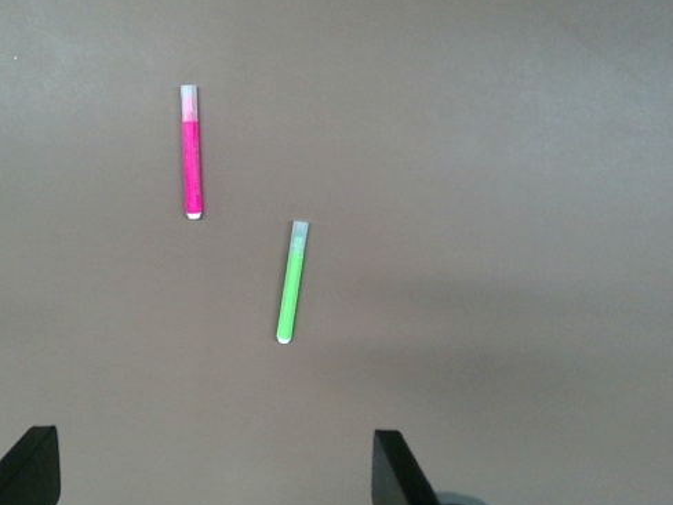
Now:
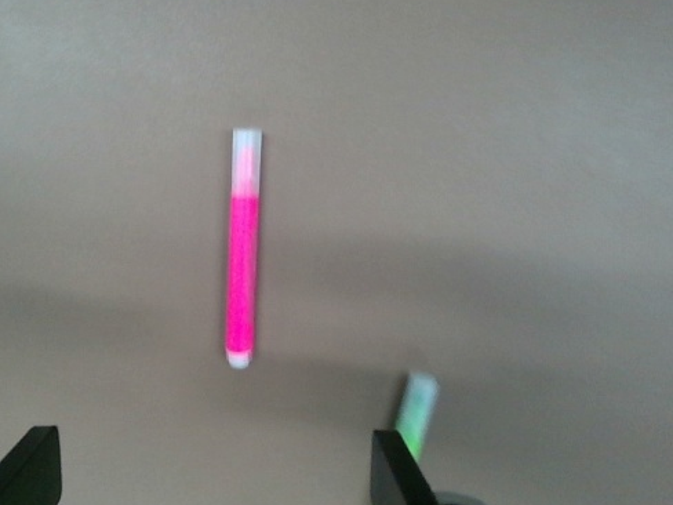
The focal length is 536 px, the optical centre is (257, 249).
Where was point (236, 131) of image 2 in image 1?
[183, 87]
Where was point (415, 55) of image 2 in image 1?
[276, 39]
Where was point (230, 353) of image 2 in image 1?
[188, 213]
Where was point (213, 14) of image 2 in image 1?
[165, 24]
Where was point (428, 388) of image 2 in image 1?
[305, 225]
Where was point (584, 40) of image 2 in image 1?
[365, 25]
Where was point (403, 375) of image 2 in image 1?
[290, 221]
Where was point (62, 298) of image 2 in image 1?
[92, 190]
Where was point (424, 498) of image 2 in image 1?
on the gripper
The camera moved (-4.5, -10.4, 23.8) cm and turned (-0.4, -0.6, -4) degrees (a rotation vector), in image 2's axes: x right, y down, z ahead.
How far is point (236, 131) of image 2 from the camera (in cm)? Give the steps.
In image 1: (183, 87)
Lens distortion: small
Corrected for the turn = (183, 87) rotated by (0.4, 0.6, 4) degrees = (200, 79)
Shift in y = 79 − 131 = -52 px
Pixels from centre = 79 − 249 = -170 px
Depth = (focal length × move down − pixels from centre × move ahead) ÷ shift = (536 × (-10.4) − (-170) × 23.8) ÷ (-52) = (-5574.4 − (-4046)) ÷ (-52) = -1528.4 ÷ (-52) = 29.4 cm
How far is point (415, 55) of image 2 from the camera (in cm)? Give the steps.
In image 1: (276, 39)
Lens distortion: small
Corrected for the turn = (276, 39) rotated by (0.4, 0.6, 4) degrees = (296, 37)
Shift in x = 296 − 415 = -119 px
Pixels from centre = 296 − 257 = 39 px
Depth = (focal length × move right − pixels from centre × move ahead) ÷ shift = (536 × (-4.5) − 39 × 23.8) ÷ (-119) = (-2412 − 928.2) ÷ (-119) = -3340.2 ÷ (-119) = 28.1 cm
